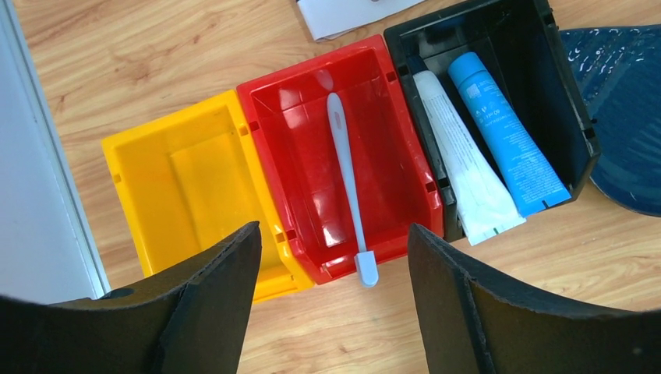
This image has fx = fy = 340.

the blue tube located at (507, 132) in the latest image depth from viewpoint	27.8 centimetres.
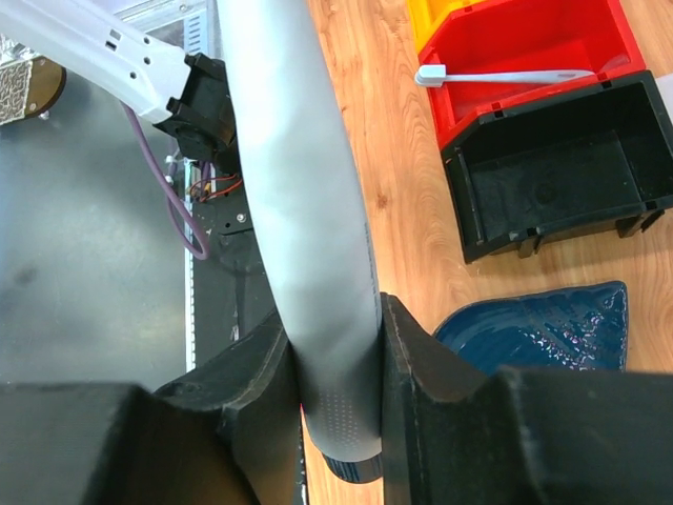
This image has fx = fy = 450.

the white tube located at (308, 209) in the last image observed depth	8.9 centimetres.
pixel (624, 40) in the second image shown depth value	38.3 centimetres.
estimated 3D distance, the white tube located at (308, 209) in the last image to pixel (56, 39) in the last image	37.0 centimetres.
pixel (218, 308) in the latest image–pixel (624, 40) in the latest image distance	47.4 centimetres.
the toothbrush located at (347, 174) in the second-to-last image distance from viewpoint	30.3 centimetres.
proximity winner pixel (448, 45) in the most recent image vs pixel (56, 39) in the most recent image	Pixel (56, 39) in the most recent image.
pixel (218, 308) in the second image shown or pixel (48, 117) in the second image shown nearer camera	Pixel (218, 308) in the second image shown.
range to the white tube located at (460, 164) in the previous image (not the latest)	27.9 centimetres.
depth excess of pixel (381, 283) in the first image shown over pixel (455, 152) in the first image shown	5.5 centimetres.
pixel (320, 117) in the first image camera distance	33.1 centimetres.
